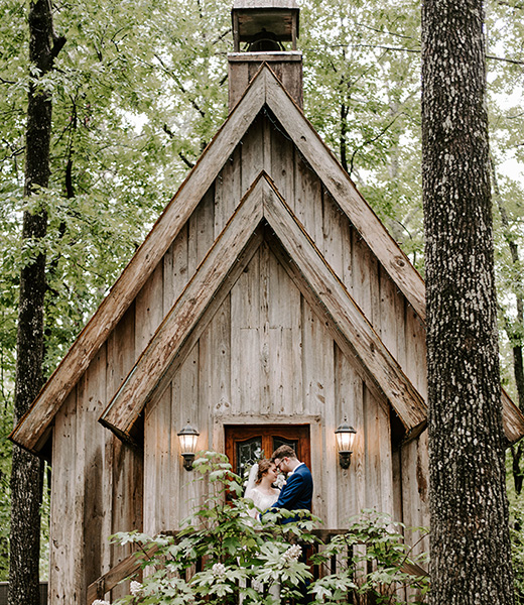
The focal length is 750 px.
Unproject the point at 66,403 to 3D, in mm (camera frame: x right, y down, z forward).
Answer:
(-2317, 1197, 8836)

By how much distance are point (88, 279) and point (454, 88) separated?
11.0m

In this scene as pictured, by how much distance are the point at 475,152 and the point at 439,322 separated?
1.33m

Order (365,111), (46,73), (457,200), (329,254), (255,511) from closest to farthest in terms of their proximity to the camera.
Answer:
1. (457,200)
2. (255,511)
3. (329,254)
4. (46,73)
5. (365,111)

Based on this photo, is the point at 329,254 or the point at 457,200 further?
the point at 329,254

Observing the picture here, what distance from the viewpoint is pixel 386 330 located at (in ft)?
29.2

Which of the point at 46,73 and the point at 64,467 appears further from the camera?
the point at 46,73

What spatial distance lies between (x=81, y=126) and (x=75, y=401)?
24.6 feet

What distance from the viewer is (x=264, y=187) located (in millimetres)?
8273

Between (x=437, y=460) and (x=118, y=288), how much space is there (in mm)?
4451

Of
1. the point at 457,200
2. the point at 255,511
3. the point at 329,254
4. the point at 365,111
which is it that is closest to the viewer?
the point at 457,200

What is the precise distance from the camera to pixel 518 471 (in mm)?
19953

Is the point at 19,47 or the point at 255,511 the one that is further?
the point at 19,47

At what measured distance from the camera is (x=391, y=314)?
8.92m

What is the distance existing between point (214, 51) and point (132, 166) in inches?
154

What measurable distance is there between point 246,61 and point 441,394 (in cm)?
650

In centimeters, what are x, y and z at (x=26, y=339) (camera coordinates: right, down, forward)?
(-370, 58, 1174)

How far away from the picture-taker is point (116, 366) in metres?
8.93

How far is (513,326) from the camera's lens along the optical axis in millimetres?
18125

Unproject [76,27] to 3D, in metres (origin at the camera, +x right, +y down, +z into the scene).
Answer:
(-3.16, -4.67, 12.71)

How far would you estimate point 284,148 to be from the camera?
9648 mm

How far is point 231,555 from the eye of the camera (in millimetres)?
5855

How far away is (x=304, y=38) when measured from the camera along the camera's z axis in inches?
685
